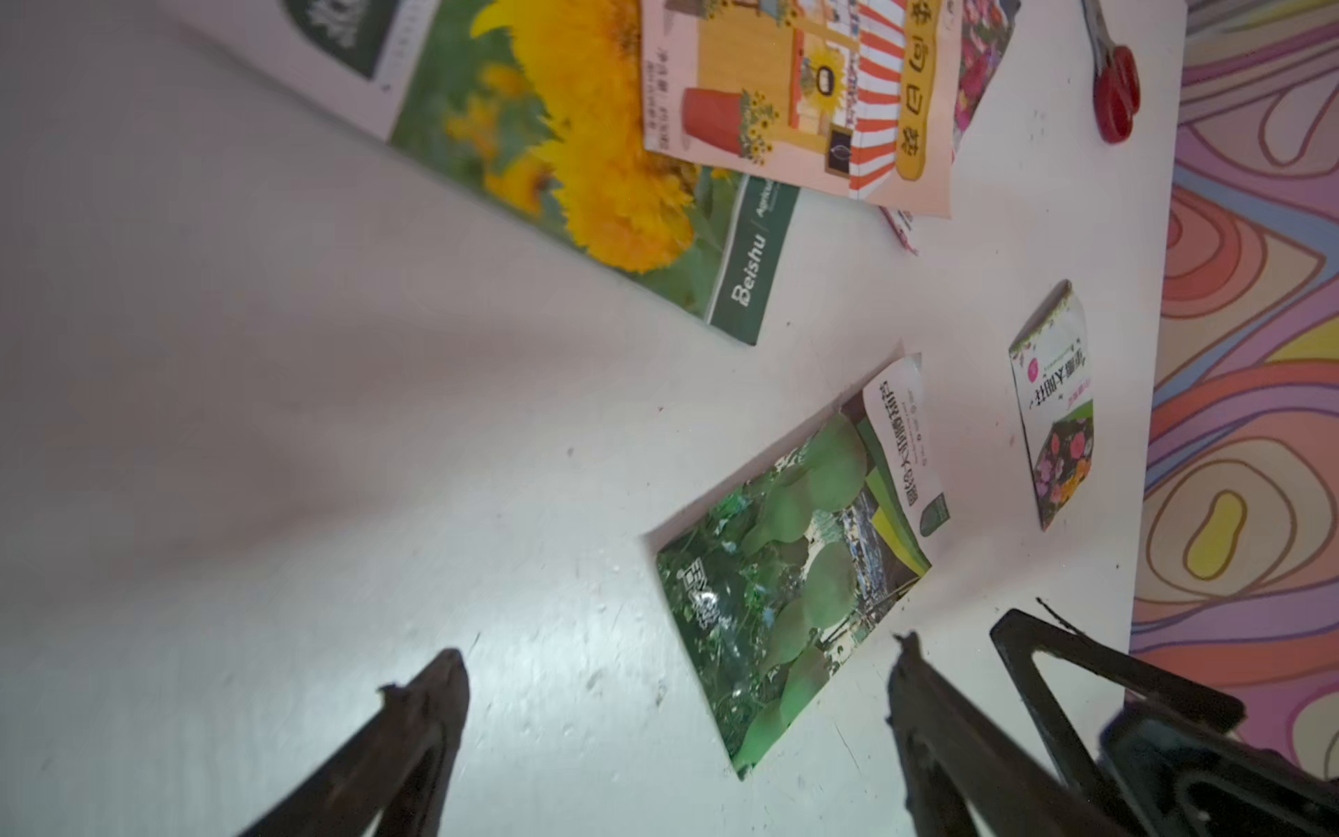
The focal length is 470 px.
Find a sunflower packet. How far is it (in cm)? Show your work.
Location: (1048, 353)
Endpoints: (1043, 305), (1066, 502)
Apparent size = sqrt((1066 - 1043)**2 + (502 - 305)**2) = 198 px
Actual size ~ 15.0 cm
Distance = focal length * actual size / apparent size = 470 * 15.0 / 198 = 35.6 cm
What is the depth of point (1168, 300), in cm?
52.9
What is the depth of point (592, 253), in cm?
15.1
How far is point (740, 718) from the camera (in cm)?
20.1
